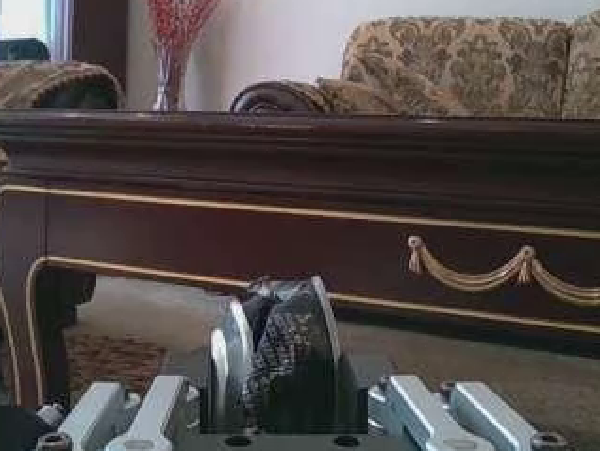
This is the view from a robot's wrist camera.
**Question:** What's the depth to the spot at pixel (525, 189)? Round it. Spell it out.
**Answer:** seventy-four centimetres

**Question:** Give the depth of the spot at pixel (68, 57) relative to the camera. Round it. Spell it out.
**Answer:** two hundred ninety-three centimetres

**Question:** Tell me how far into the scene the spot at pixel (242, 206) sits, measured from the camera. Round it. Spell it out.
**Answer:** eighty-six centimetres

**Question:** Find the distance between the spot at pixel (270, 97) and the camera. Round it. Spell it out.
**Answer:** two hundred eleven centimetres

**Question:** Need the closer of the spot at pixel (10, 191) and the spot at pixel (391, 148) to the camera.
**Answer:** the spot at pixel (391, 148)

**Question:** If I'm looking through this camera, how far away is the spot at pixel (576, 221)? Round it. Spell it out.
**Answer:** seventy-three centimetres

